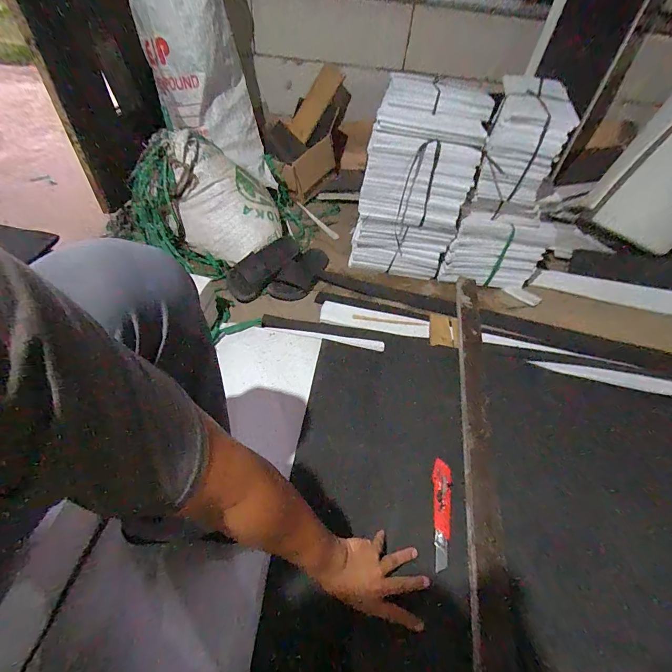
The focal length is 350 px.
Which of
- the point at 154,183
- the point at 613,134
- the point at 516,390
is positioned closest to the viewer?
the point at 516,390

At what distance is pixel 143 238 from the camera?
3.483ft

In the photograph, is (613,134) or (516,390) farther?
(613,134)

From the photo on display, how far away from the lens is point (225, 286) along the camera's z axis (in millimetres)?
1031

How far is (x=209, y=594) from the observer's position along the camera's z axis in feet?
1.793

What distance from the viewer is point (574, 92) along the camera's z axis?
3.745 feet

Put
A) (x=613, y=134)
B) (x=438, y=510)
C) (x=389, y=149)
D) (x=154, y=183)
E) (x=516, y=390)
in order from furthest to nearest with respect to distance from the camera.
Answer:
(x=613, y=134) → (x=154, y=183) → (x=389, y=149) → (x=516, y=390) → (x=438, y=510)

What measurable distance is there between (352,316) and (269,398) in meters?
0.349

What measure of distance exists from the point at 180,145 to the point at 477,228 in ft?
2.758

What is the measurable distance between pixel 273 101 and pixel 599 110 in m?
1.079

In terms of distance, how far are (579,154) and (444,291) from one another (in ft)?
2.460

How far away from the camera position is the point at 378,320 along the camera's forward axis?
1002 millimetres

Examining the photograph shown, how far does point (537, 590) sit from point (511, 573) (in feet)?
0.117

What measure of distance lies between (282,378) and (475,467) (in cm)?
44.3

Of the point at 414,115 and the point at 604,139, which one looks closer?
the point at 414,115

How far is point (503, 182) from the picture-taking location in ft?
2.936

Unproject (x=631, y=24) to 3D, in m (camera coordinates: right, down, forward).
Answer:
(0.828, -0.870, 0.992)

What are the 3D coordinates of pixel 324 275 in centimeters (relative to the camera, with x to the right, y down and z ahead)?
(-3.5, -18.9, 110.1)

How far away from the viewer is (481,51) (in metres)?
1.222

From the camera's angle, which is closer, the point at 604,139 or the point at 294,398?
the point at 294,398

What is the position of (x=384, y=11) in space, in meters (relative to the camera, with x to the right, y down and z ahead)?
(0.149, -0.996, 1.087)

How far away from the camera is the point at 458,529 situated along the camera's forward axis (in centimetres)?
59.2

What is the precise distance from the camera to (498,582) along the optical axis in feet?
1.757
